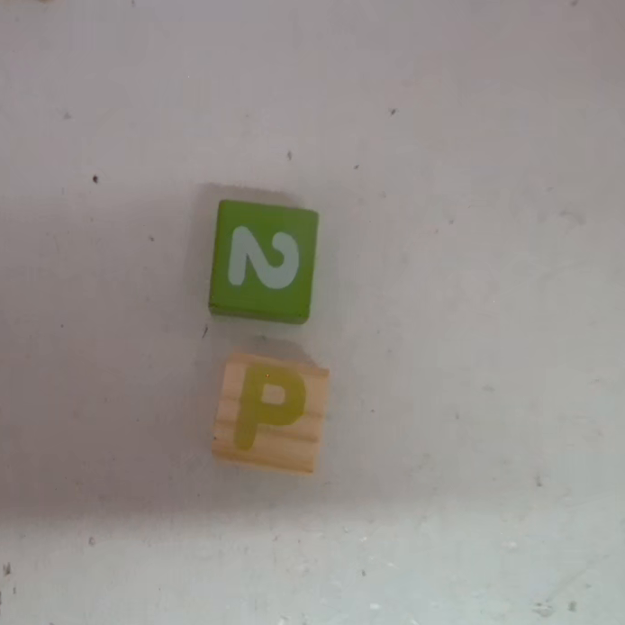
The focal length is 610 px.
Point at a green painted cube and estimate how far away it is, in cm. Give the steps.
Pixel: (267, 238)
Edge pixels: (258, 318), (269, 205)
Span in the image = √((269 - 258)² + (318 - 205)²) = 114 px
Physical span ≈ 3.1 cm
Depth = focal length × physical span / span in the image = 610 × 3.1 / 114 = 16.6 cm
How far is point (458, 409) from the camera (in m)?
0.19
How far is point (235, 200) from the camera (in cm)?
17.5
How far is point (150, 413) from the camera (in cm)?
18.4
